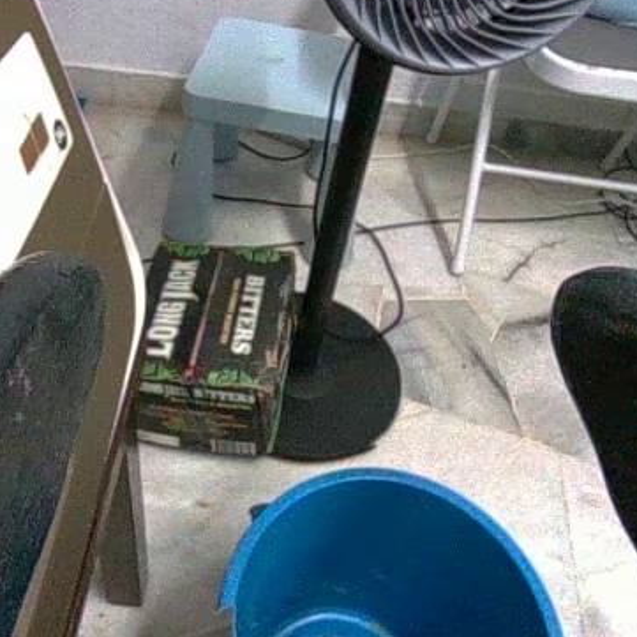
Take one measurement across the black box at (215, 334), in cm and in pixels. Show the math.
Actual size ≈ 26.1 cm
Edges: (205, 450), (224, 248)
Apparent size = √((224 - 205)² + (450 - 248)²) = 203 px
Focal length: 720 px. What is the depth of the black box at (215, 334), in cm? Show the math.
Distance = focal length × actual size / apparent size = 720 × 26.1 / 203 = 92.6 cm
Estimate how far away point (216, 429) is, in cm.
87.0
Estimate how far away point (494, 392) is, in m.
1.046
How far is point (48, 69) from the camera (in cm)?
29.0
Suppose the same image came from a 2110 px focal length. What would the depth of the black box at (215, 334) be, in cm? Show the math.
Distance = focal length × actual size / apparent size = 2110 × 26.1 / 203 = 271.3 cm
